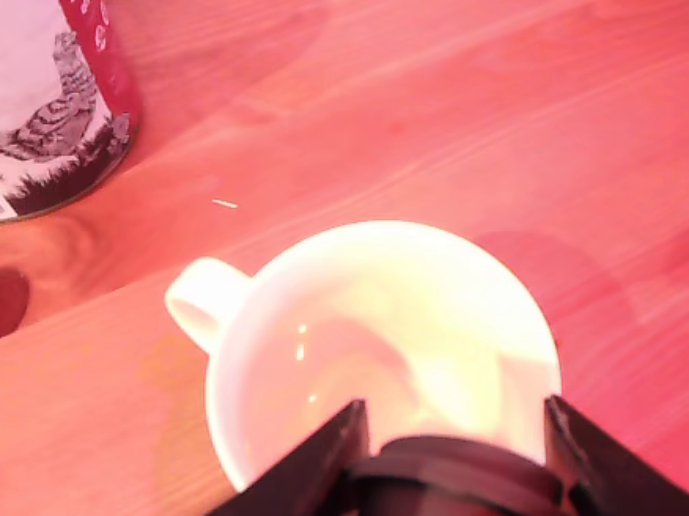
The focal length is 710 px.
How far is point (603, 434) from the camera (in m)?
0.110
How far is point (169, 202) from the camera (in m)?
0.272
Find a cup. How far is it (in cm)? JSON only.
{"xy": [386, 312], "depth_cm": 19.8}
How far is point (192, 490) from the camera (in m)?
0.222
